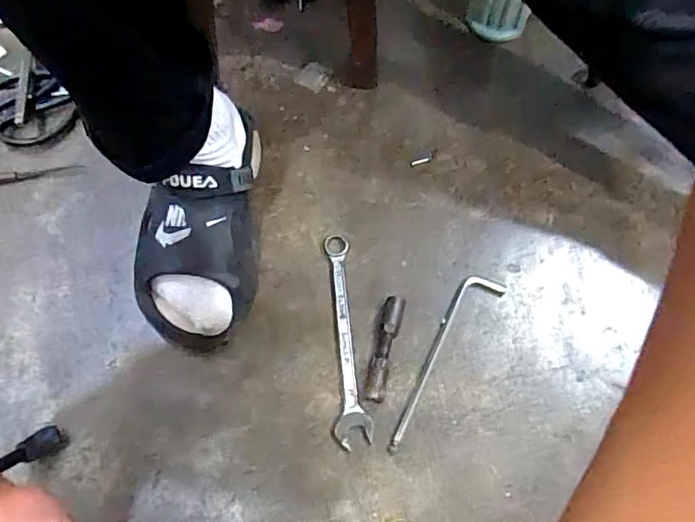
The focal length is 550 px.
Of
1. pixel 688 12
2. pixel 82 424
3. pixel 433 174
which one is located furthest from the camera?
pixel 433 174

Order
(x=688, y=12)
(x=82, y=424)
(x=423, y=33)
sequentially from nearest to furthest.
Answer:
(x=688, y=12), (x=82, y=424), (x=423, y=33)

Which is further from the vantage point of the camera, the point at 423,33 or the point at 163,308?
the point at 423,33

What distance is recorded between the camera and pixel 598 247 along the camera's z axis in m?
0.579

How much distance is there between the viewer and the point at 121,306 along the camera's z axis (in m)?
0.557

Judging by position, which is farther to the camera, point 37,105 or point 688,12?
point 37,105

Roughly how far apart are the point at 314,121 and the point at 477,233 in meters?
0.237

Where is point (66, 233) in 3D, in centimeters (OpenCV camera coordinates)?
(-30.8, -3.0, 60.5)

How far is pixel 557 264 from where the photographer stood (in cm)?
57.2

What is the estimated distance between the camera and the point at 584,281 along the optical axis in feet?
1.854

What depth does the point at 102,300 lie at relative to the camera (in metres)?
0.564

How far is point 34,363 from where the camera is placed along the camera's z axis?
1.756 feet

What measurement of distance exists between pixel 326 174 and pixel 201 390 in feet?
0.884

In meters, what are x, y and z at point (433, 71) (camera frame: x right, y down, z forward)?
(0.110, -0.242, 0.698)

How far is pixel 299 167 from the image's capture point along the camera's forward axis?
0.628 meters

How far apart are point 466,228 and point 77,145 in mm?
460

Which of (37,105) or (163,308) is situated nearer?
(163,308)

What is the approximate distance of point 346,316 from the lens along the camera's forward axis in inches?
21.19

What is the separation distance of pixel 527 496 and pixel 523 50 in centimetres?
54.6

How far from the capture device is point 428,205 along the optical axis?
0.600m

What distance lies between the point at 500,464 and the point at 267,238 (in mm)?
318

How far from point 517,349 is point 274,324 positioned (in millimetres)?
241

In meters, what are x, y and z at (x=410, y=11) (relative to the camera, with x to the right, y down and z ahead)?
(0.083, -0.331, 0.726)
